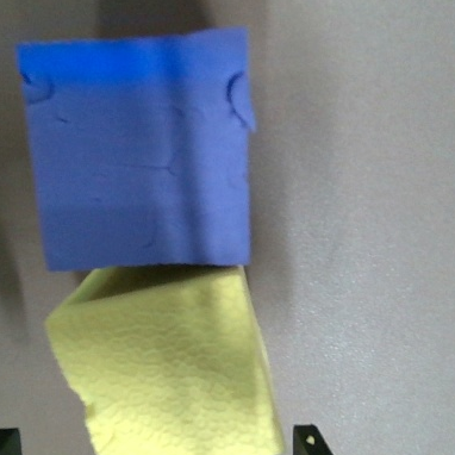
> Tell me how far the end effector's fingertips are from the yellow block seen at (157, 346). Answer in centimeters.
4.7
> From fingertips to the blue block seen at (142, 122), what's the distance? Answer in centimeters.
10.6
